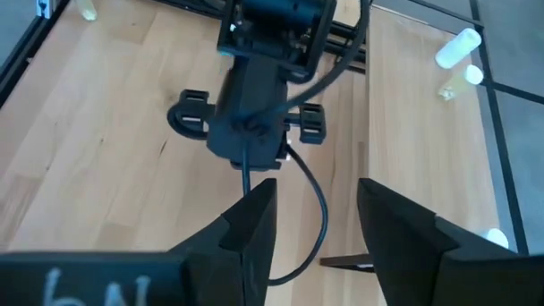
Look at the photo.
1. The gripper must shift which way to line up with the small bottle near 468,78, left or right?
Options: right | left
right
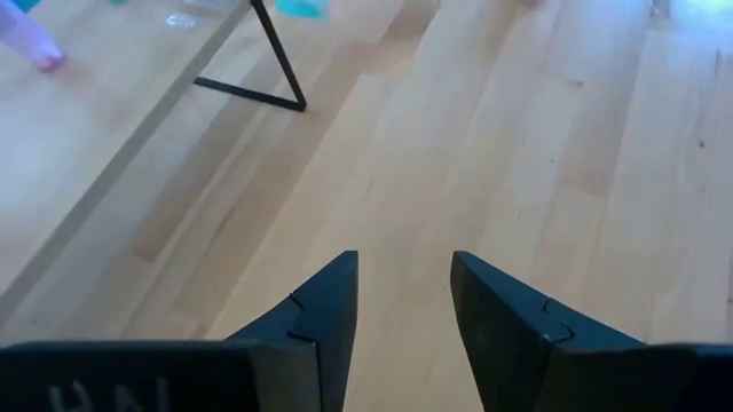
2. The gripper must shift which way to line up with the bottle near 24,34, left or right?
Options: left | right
left
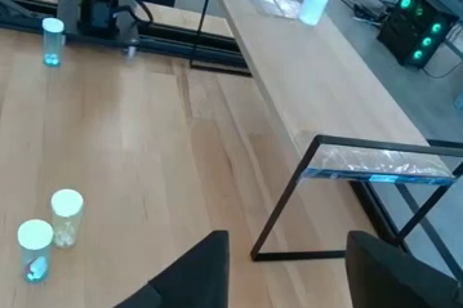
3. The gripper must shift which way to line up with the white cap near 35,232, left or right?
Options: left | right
left
